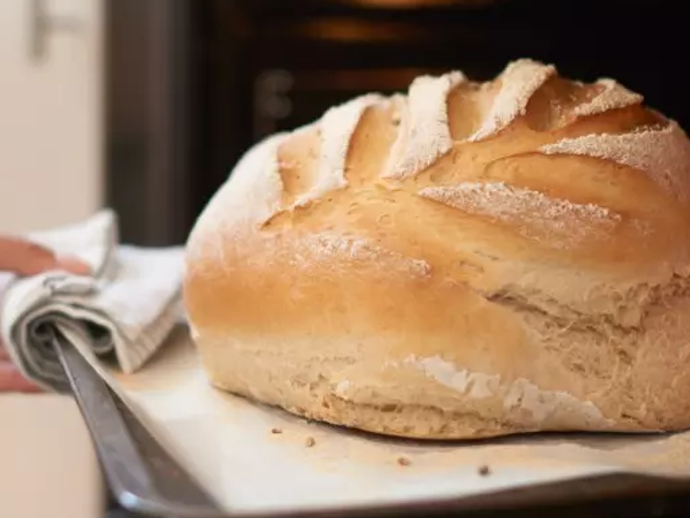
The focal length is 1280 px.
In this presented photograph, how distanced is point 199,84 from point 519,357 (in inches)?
23.4

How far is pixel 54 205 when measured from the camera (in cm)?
140

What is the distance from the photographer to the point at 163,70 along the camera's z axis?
1.11 m

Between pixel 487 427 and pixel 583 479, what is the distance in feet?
0.33

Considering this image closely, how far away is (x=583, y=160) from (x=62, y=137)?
87cm

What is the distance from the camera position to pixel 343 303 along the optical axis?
1.94 ft

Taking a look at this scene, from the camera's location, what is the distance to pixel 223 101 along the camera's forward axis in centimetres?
113

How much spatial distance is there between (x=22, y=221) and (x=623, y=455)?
1.08 m

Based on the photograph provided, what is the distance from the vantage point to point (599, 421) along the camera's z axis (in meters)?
0.60

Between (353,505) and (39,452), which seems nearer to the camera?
(353,505)

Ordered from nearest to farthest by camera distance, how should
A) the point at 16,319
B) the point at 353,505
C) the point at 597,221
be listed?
the point at 353,505 < the point at 597,221 < the point at 16,319

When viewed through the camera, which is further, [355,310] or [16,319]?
[16,319]

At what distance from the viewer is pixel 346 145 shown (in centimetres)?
65

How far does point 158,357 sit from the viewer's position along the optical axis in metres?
0.75

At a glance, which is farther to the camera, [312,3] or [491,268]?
[312,3]

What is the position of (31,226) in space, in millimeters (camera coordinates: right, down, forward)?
(-365, -38, 1484)

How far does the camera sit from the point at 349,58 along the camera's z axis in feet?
3.95

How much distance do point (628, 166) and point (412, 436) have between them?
0.52ft

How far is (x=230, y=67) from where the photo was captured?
112 cm

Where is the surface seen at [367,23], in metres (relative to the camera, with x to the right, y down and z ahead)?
(0.02, -0.22, 1.19)

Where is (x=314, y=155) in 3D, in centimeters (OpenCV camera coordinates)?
(-2, -6, 70)

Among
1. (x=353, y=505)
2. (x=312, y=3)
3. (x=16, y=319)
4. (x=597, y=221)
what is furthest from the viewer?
(x=312, y=3)

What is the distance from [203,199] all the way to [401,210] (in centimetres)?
54
